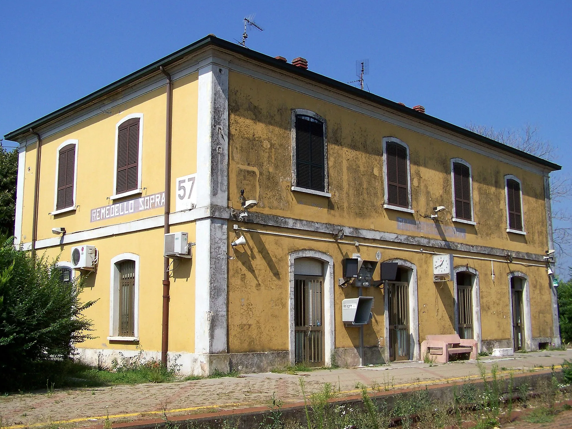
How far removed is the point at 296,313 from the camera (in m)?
13.0

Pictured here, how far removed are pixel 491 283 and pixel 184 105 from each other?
36.5 ft

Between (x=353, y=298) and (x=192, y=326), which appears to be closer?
(x=192, y=326)

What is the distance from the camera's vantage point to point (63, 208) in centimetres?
1574

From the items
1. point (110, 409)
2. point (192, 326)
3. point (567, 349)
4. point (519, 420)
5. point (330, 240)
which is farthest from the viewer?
point (567, 349)

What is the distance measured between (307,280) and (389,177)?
3.95 metres

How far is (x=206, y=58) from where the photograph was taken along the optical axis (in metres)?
12.2

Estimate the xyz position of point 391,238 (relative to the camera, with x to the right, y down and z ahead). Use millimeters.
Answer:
(2672, 606, 15303)

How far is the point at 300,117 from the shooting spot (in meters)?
13.6

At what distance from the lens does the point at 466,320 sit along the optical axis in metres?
17.3

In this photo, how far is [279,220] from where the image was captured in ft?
41.7

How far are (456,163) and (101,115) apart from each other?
1010cm

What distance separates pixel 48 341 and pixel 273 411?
4.64 meters

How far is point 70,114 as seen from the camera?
15.8 meters

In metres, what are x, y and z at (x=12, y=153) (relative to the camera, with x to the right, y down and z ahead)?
(-10.26, -2.28, 22.54)

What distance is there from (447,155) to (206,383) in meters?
10.6

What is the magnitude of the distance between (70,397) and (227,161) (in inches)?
212

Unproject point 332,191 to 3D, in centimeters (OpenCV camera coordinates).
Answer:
(109, -53, 1402)

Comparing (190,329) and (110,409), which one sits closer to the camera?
(110,409)

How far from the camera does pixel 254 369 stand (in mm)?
11699

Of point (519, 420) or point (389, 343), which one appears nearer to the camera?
point (519, 420)

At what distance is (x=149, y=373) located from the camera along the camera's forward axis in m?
10.9

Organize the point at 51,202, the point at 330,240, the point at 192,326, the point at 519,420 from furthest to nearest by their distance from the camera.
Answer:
the point at 51,202 → the point at 330,240 → the point at 192,326 → the point at 519,420
